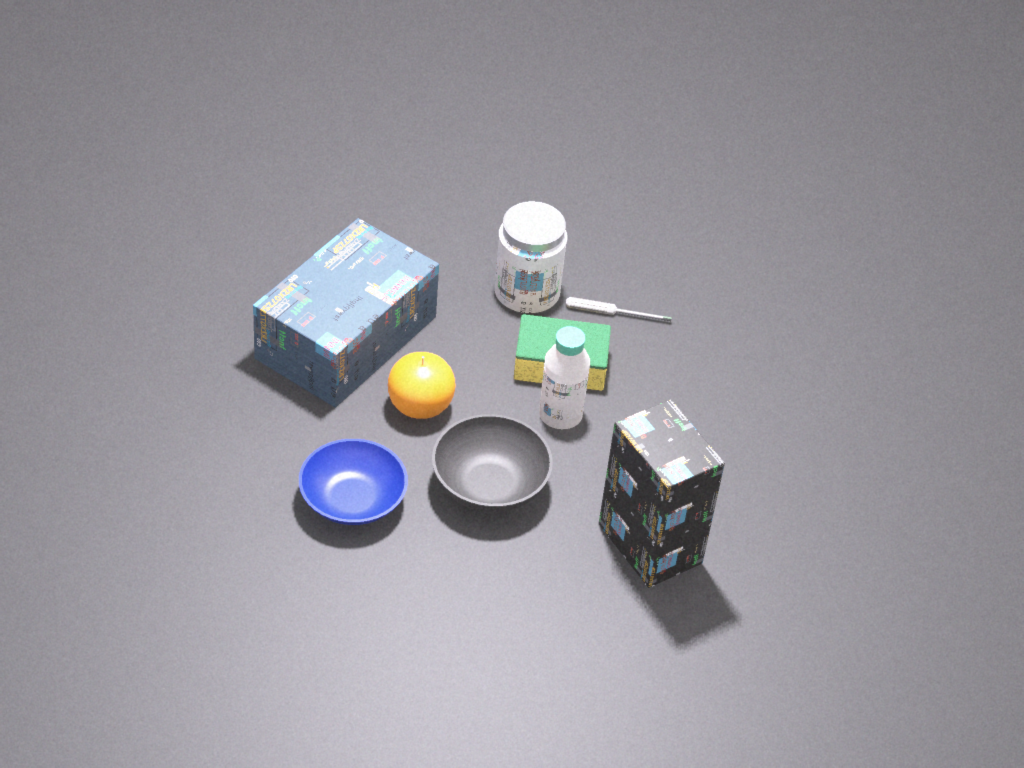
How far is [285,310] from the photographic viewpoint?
2202 millimetres

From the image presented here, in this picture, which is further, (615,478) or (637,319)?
(637,319)

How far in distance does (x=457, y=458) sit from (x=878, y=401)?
0.476 m

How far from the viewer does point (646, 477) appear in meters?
2.008

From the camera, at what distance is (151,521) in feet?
6.907

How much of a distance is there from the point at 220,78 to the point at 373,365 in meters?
0.531

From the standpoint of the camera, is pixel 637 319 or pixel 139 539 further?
pixel 637 319

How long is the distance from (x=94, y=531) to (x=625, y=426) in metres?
0.544

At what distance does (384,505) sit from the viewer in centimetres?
213.1

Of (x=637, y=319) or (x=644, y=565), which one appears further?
(x=637, y=319)

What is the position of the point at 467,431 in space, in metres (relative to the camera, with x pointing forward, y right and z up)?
(2.182, -0.047, -0.050)

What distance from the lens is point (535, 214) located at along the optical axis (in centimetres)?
229.1

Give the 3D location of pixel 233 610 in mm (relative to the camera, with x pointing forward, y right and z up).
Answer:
(2038, -272, -221)

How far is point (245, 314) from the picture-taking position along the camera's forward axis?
231.1 cm

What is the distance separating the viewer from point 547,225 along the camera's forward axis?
2.280m

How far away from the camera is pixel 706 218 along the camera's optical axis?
2471 mm

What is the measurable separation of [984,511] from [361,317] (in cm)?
68.7
